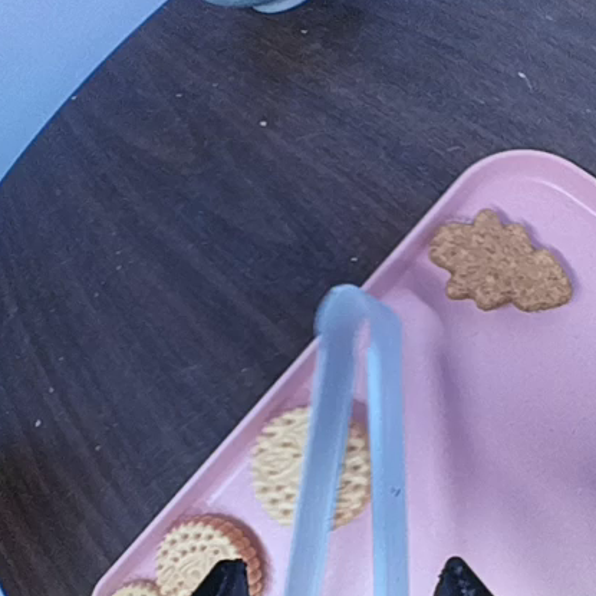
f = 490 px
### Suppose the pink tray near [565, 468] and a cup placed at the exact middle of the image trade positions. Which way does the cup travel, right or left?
right

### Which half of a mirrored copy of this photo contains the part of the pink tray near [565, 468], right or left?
left

